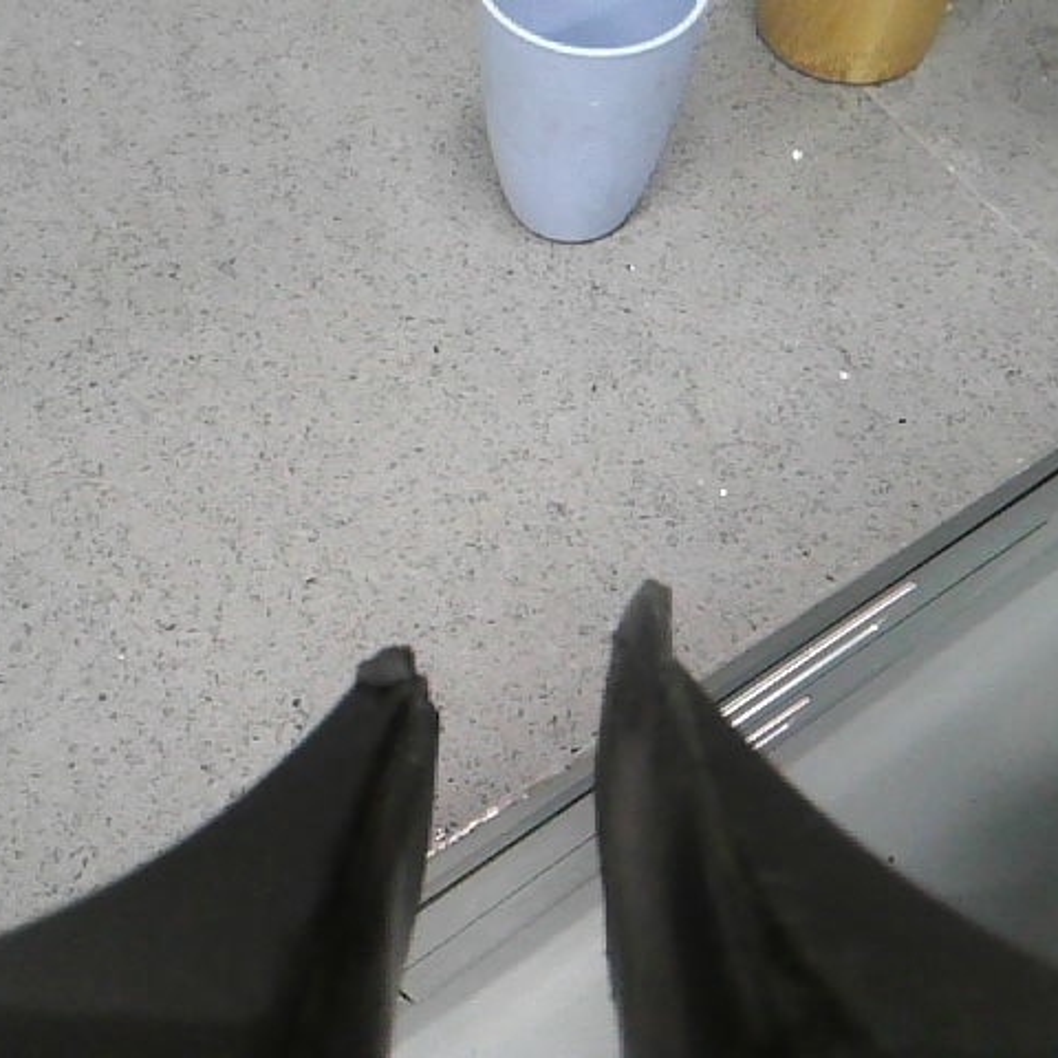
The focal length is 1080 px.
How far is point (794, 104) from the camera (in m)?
0.481
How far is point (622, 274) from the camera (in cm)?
43.3
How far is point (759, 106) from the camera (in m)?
0.479
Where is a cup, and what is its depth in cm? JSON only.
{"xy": [583, 76], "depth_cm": 34.5}
